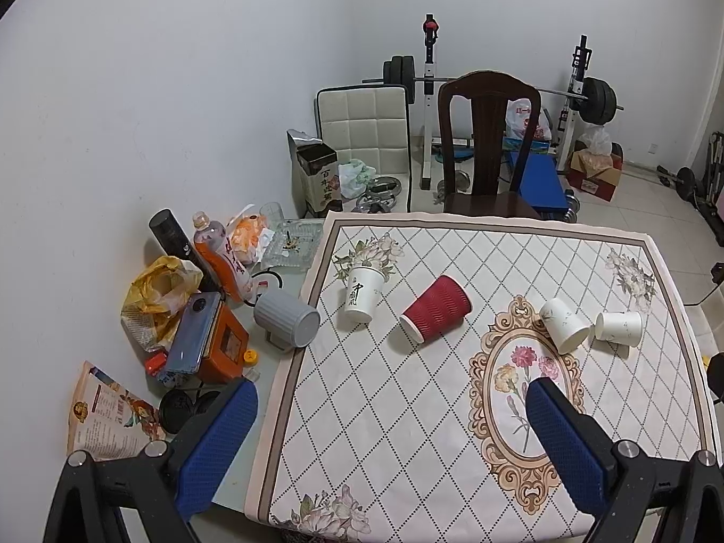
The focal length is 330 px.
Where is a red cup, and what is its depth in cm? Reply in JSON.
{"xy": [436, 308], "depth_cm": 54.8}
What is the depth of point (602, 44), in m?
1.459
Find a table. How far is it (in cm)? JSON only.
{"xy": [440, 518], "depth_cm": 38.9}
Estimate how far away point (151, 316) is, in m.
0.484
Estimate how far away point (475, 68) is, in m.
1.847
